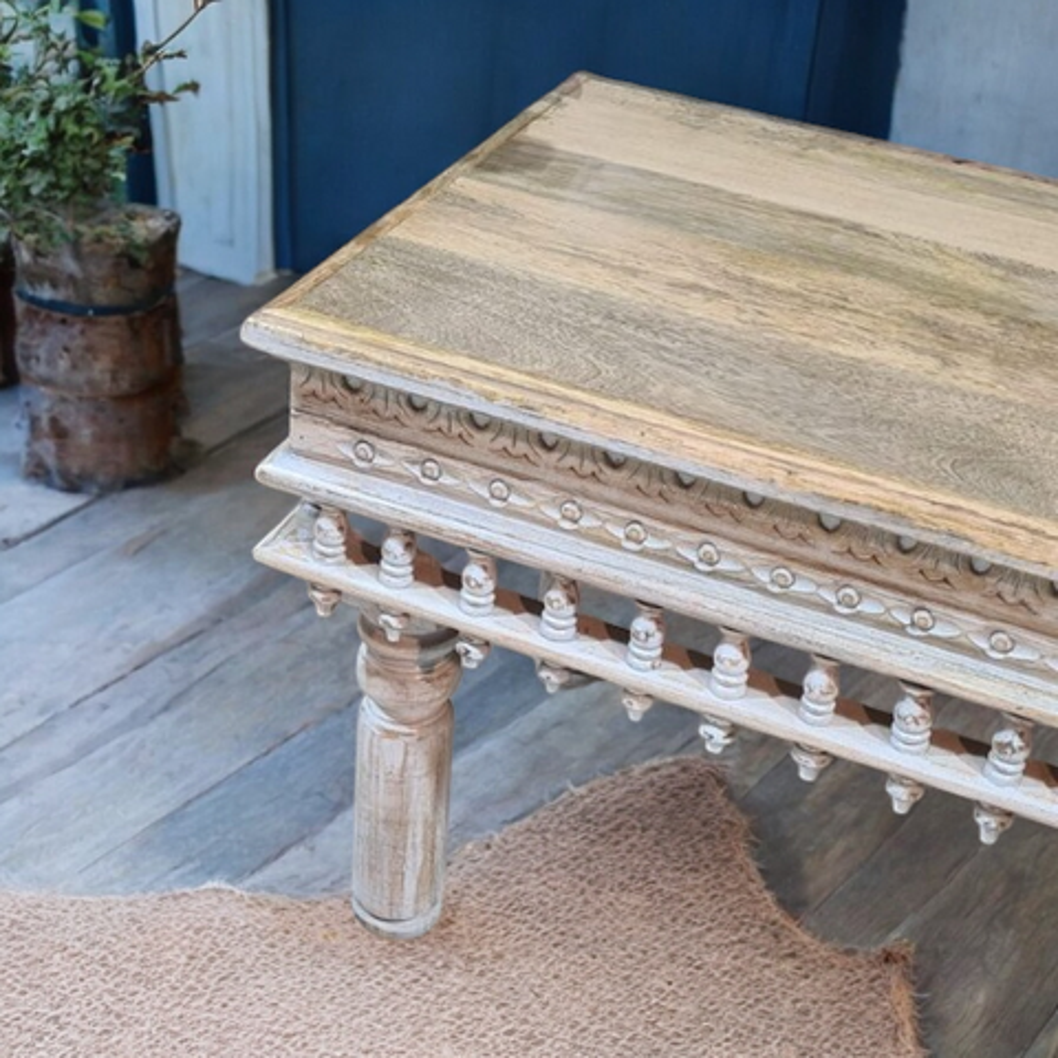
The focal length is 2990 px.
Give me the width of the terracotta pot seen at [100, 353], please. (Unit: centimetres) 14.6 centimetres
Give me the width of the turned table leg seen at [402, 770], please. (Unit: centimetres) 6.5 centimetres
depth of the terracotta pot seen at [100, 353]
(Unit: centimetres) 262.8 centimetres
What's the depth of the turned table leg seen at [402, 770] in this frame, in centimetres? 210.3 centimetres
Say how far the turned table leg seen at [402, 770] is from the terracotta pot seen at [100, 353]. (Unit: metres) 0.680 metres
